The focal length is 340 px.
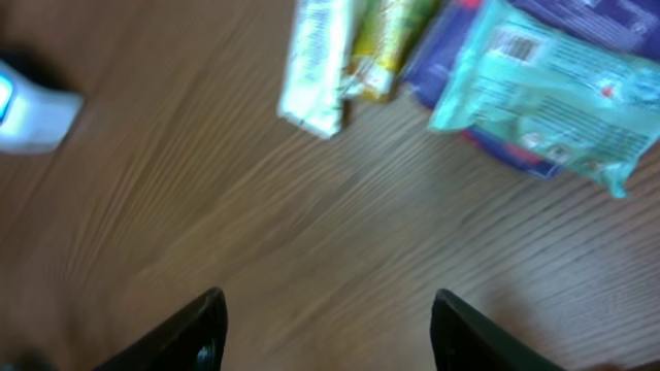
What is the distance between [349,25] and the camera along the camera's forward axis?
25.8cm

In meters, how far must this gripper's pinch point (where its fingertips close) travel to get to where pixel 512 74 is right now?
0.186

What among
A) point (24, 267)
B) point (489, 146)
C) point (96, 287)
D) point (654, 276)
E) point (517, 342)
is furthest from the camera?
point (24, 267)

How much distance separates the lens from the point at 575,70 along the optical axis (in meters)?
0.192

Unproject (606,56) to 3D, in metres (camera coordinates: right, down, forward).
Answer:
(0.157, -0.072, 0.185)

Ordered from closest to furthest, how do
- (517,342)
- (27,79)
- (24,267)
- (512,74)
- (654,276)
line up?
1. (517,342)
2. (512,74)
3. (654,276)
4. (27,79)
5. (24,267)

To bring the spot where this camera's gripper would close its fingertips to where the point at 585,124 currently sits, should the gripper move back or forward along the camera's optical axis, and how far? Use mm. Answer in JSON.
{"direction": "forward", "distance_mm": 101}

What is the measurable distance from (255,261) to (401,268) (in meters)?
0.175

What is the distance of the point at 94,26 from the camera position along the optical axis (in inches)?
15.50

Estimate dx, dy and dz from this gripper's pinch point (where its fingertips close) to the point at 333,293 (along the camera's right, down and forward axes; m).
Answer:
(0.008, 0.089, 0.283)

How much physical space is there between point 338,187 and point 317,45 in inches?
5.34

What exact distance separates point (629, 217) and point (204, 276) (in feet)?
1.474

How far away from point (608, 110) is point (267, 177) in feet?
0.954

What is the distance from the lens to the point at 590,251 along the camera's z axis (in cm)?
27.9

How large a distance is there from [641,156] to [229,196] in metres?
0.382

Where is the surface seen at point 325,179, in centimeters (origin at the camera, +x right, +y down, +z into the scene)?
(-0.2, -0.4, 34.5)

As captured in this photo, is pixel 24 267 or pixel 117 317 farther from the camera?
pixel 24 267

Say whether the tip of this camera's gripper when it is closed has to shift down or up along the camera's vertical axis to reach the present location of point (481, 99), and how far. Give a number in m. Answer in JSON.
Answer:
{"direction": "up", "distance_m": 0.089}

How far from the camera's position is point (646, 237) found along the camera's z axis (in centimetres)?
26.3

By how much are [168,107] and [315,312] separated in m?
0.295

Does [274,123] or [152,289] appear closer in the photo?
[274,123]

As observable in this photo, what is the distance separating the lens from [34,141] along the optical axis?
43.4 centimetres

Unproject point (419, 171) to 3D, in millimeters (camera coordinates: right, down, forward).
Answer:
(85, -11, 310)

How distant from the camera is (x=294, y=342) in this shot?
0.418 metres

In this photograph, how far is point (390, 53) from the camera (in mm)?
249

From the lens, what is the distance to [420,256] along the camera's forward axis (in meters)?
0.331

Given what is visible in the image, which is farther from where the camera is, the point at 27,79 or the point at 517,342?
the point at 27,79
